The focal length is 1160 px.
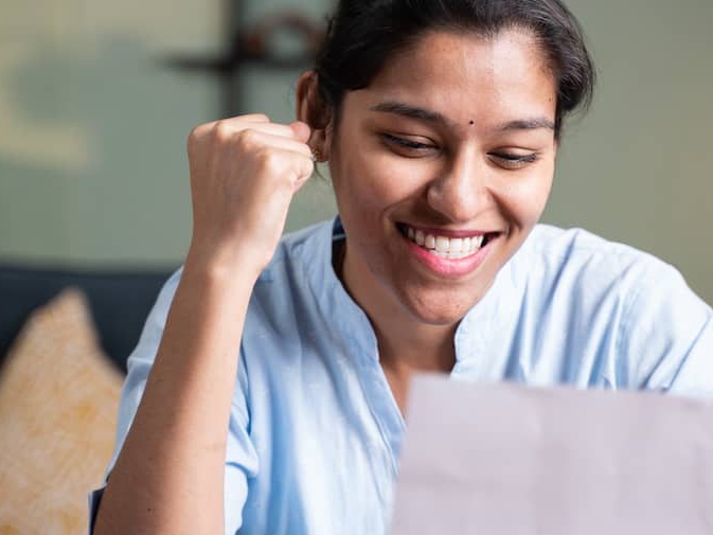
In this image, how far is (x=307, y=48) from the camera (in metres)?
2.73

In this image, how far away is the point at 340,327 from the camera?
1214 mm

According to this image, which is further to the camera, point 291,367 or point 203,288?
point 291,367

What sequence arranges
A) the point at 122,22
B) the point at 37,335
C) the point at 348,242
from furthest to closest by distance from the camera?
the point at 122,22 > the point at 37,335 > the point at 348,242

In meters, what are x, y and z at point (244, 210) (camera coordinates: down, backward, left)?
(-0.05, -1.02, 0.10)

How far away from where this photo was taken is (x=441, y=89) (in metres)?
1.02

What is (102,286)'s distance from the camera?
2109mm

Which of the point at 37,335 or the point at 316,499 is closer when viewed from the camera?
the point at 316,499

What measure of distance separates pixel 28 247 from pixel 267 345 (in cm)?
179

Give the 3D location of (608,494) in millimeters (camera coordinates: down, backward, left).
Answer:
(143, -730, -159)

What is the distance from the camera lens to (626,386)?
1.16 m

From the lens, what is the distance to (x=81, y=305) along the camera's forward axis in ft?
6.80

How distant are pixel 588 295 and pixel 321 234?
30cm

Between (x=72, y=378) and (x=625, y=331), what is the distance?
3.50 ft

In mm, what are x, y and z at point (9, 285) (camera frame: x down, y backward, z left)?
(34, -2172, 647)

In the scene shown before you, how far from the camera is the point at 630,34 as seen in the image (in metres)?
2.69

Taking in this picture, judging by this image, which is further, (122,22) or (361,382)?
(122,22)

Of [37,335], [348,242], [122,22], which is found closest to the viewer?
[348,242]

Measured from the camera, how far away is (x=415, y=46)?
1.04 m

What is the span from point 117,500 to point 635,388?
1.67 feet

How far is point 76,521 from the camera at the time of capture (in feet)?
5.55

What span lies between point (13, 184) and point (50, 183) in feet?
0.30

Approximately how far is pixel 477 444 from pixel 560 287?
538 millimetres
